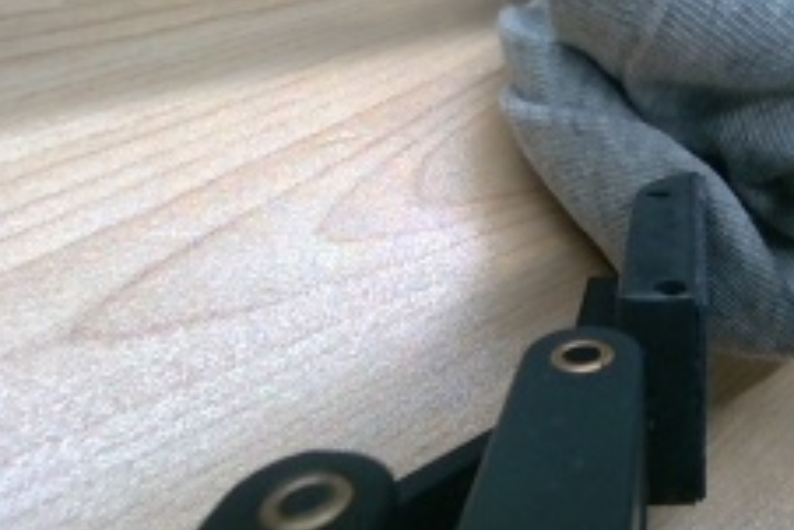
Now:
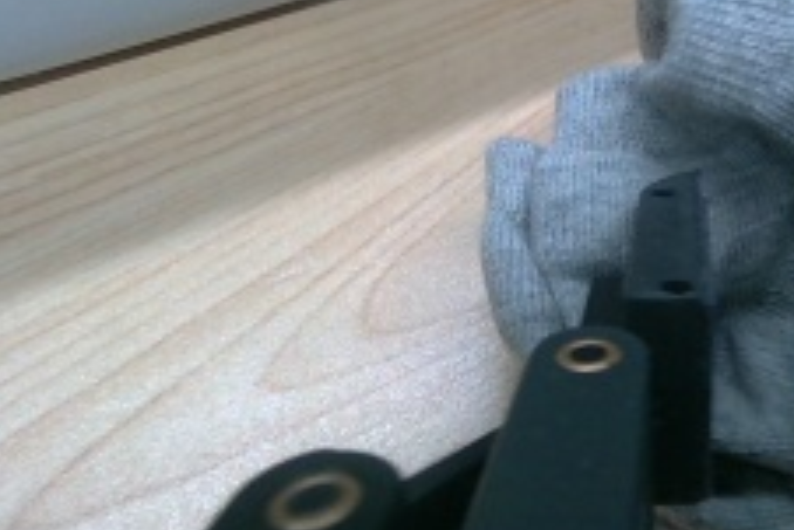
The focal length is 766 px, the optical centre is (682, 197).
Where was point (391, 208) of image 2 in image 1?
[438, 92]
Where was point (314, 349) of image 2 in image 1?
[370, 208]
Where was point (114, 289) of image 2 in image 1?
[161, 123]
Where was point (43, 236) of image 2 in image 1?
[80, 61]
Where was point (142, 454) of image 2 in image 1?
[203, 282]
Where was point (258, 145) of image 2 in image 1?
[302, 11]
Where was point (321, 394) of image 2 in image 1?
[379, 250]
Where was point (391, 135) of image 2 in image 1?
[434, 25]
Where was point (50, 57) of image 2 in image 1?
out of view
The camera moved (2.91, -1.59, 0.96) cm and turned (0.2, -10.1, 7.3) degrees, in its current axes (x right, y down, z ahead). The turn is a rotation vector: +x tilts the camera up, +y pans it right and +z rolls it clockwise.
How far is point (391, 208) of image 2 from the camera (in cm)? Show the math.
In image 1: (438, 92)
Lens distortion: small
With the camera's turn undone = (438, 92) rotated by (-0.2, 10.1, -7.3) degrees = (569, 121)
Disparity in x = 569 - 391 = 178 px
Pixels from centre = 569 - 682 = -113 px
Depth = (focal length * move right - pixels from centre * move ahead) / disparity = (766 * 2.91 - (-113) * 0.96) / 178 = (2229.06 - (-108.48)) / 178 = 2337.54 / 178 = 13.1 cm
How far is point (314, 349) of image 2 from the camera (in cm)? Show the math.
In image 1: (370, 208)
Lens distortion: small
With the camera's turn undone = (370, 208) rotated by (-0.2, 10.1, -7.3) degrees = (522, 239)
Disparity in x = 522 - 314 = 208 px
Pixels from centre = 522 - 682 = -160 px
Depth = (focal length * move right - pixels from centre * move ahead) / disparity = (766 * 2.91 - (-160) * 0.96) / 208 = (2229.06 - (-153.6)) / 208 = 2382.66 / 208 = 11.5 cm
